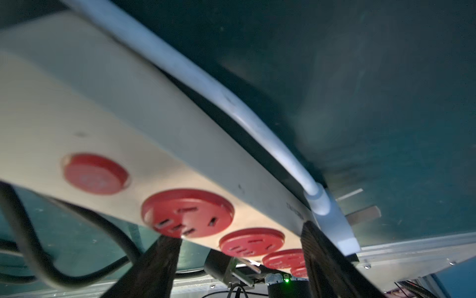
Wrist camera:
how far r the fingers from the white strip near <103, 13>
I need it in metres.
about 0.103 meters
